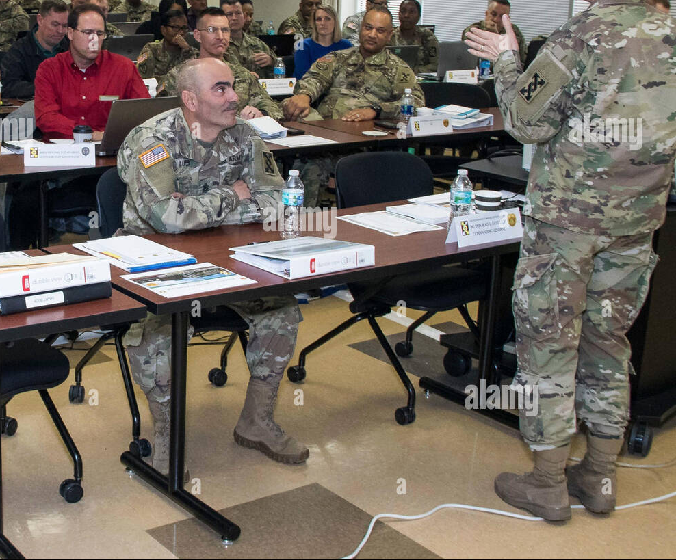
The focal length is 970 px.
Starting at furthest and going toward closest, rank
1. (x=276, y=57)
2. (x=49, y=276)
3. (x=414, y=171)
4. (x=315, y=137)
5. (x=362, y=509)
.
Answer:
(x=276, y=57) > (x=315, y=137) > (x=414, y=171) > (x=362, y=509) > (x=49, y=276)

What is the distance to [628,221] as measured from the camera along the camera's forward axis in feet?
9.26

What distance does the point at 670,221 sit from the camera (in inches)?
137

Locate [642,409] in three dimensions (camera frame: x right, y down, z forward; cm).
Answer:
(112, 48, 362)

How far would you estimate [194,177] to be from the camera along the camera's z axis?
3.40 m

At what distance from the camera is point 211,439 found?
3.52 meters

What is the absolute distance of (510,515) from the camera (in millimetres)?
3109

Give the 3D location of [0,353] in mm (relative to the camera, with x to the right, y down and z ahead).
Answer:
(-968, 212, 2744)

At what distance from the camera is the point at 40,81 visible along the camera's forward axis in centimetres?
489

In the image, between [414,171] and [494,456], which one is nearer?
[494,456]

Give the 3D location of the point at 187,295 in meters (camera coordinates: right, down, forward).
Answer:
(-0.41, 0.04, 2.65)

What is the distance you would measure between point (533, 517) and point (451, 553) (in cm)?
37

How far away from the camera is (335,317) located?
15.7 feet

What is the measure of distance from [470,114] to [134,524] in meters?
3.67

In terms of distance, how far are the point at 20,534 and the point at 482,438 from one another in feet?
5.59

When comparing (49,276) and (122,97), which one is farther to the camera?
(122,97)

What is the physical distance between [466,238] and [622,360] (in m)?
0.64

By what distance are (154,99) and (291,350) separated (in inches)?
63.9

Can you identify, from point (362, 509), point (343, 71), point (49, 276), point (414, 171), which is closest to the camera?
point (49, 276)

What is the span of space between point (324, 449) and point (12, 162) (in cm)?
200

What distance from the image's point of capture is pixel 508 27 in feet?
9.71

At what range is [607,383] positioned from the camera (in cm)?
308

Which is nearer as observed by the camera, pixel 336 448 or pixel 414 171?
pixel 336 448
